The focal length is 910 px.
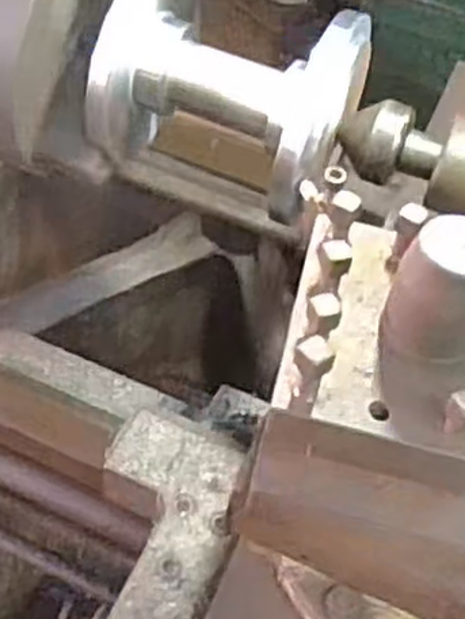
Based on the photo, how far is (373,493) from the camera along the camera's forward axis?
0.520 m

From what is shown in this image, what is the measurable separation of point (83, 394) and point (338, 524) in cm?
31.2

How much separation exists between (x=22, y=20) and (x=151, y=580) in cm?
38.9

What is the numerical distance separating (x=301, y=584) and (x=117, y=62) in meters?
0.371

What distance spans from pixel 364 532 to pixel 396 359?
0.397ft

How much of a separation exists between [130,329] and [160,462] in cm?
37.4

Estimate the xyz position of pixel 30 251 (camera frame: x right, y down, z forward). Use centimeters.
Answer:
(-24.0, -7.0, 106.9)

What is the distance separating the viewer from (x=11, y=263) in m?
1.043

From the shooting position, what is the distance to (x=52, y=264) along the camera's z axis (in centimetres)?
111.4

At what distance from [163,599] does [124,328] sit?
1.476ft

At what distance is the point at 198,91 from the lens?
671 mm

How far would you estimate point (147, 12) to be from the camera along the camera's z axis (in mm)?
638

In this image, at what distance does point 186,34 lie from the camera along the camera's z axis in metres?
0.664

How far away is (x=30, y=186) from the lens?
991 mm

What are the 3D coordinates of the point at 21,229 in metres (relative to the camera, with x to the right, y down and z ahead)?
(-0.241, -0.092, 1.022)

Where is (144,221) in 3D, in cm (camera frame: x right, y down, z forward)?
(-11.5, -11.6, 117.1)

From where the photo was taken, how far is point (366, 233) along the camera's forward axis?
0.528 m

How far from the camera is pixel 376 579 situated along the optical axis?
1.780ft
